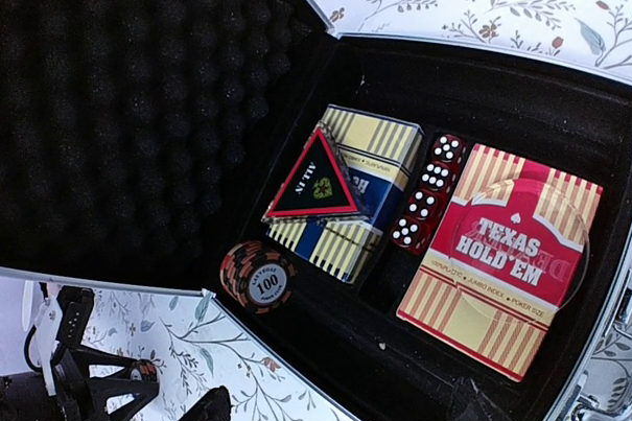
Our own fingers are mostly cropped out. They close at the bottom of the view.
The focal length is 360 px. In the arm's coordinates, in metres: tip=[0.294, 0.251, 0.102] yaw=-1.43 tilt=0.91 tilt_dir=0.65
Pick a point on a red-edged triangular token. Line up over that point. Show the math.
Red-edged triangular token: pixel (317, 186)
Where the gripper would land: (433, 373)
Gap right in the picture ≈ -0.046 m
Gap up in the picture ≈ 0.099 m
Picture right, in the arm's axes = (cos(yaw), sin(yaw)) = (cos(-1.43), sin(-1.43)) = (0.140, -0.990)
Picture up, in the arm's axes = (-sin(yaw), cos(yaw)) = (0.990, 0.140)
Move = gap right * picture right + gap up * picture up = -0.046 * (0.140, -0.990) + 0.099 * (0.990, 0.140) = (0.092, 0.059) m
New position = tip + move = (0.294, 0.251) + (0.092, 0.059) = (0.386, 0.310) m
Distance to move = sqrt(0.092^2 + 0.059^2) = 0.109 m
Lined up before the move (within 0.02 m)? 0.109 >= 0.02, so no
